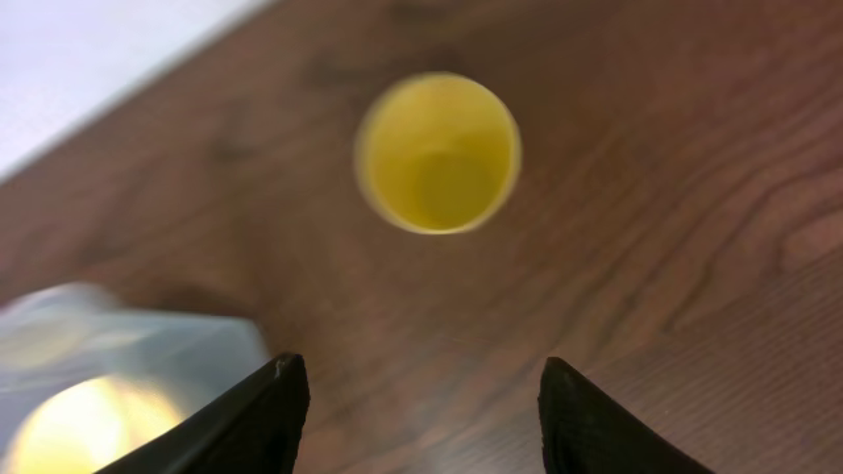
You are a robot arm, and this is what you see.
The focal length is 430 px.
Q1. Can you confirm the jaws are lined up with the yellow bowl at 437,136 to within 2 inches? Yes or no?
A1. Yes.

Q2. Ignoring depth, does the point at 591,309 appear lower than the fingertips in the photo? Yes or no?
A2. No.

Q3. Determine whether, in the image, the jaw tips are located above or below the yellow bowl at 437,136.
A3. Below.

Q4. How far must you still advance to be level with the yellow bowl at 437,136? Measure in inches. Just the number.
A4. 7.4

